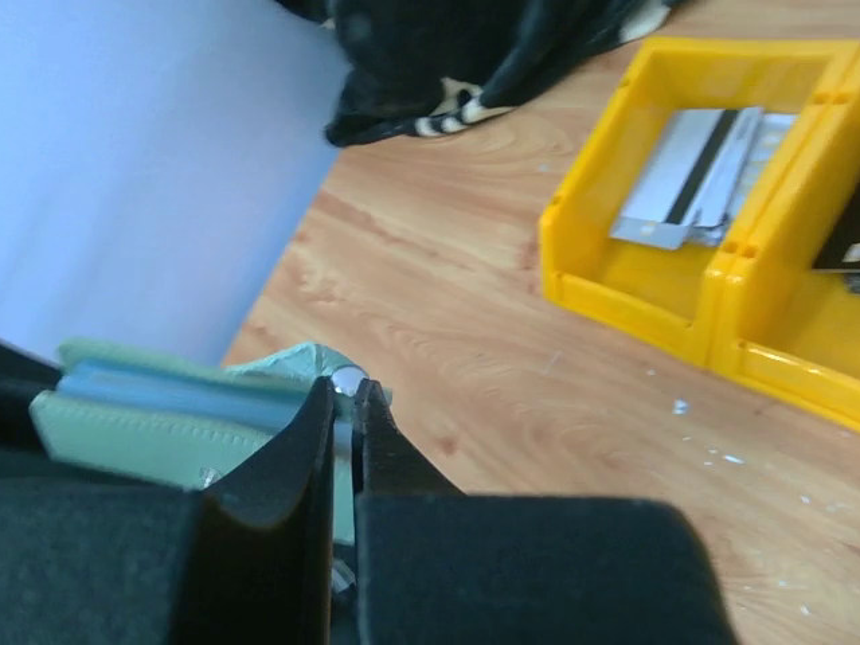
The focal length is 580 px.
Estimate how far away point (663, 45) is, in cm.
36.4
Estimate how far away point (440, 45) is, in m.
0.49
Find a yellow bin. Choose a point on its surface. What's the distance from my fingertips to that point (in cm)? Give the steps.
Where the fingertips would meet: pixel (353, 395), depth ≈ 14.9 cm
Yellow bin: pixel (727, 81), depth ≈ 35.9 cm
Forward = object depth − fingertip depth = 35.9 − 14.9 = 21.0 cm
Right of the fingertips ≈ 22.6 cm
Down from the fingertips ≈ -16.8 cm
Straight-line distance = √(forward² + right² + down²) = √(21.0² + 22.6² + (-16.8)²) = 35.1 cm
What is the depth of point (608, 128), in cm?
37.1
